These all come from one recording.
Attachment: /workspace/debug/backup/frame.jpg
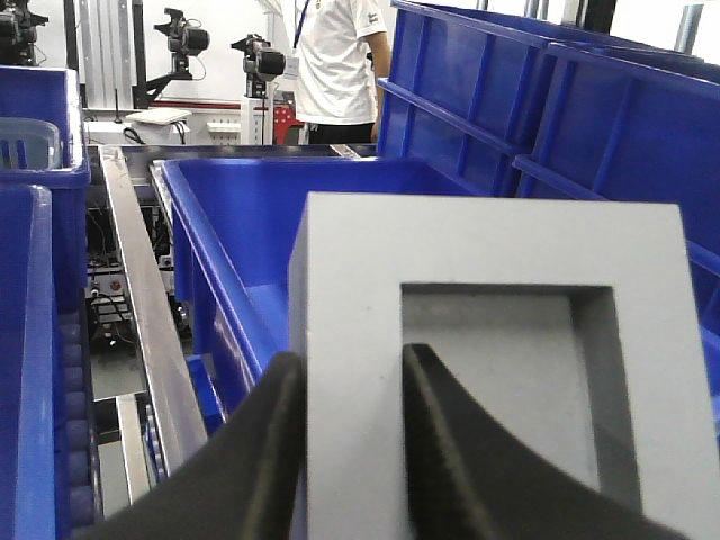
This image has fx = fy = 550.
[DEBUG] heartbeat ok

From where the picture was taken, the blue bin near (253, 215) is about 65.0 centimetres away.
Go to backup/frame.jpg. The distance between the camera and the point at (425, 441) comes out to 9.5 centimetres.
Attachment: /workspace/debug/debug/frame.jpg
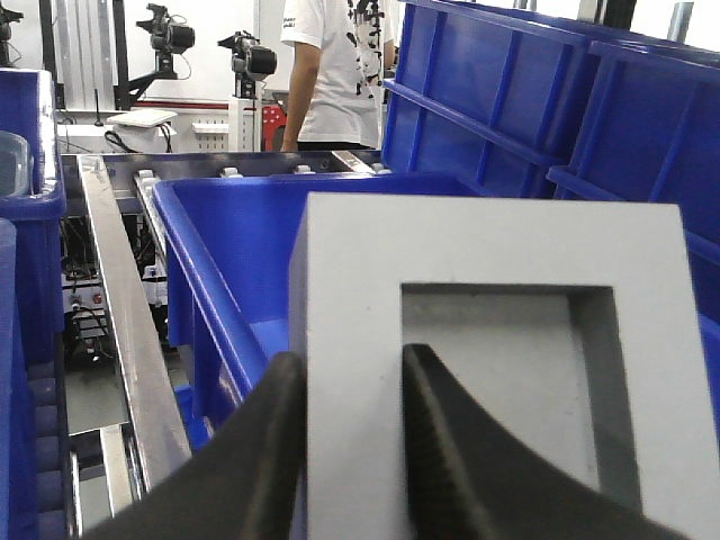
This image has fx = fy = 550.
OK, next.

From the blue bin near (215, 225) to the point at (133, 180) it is 49.7 centimetres.
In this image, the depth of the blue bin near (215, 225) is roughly 53.3 centimetres.
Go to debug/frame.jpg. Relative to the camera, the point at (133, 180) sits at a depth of 95.9 centimetres.
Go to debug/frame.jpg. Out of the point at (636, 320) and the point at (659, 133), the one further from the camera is the point at (659, 133).
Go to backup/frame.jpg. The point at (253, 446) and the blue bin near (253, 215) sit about 58.0 centimetres from each other.
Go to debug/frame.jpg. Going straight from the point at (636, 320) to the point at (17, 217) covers 44.1 centimetres.
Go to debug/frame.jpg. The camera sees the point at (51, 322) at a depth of 49.2 centimetres.
